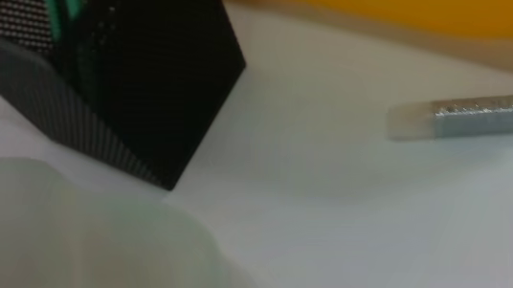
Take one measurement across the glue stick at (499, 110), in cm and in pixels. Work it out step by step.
Physical size ≈ 1.7 cm
Opposite edges: (498, 96), (501, 135)
Apparent size = √((501 - 498)² + (135 - 96)²) = 39 px
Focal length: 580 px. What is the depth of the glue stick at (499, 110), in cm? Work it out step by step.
Distance = focal length × physical size / apparent size = 580 × 1.7 / 39 = 25.3 cm
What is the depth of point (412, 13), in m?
0.272
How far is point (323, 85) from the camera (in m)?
0.274
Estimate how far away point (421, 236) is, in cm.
23.2
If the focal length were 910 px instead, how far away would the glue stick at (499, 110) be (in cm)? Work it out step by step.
Distance = focal length × physical size / apparent size = 910 × 1.7 / 39 = 39.7 cm
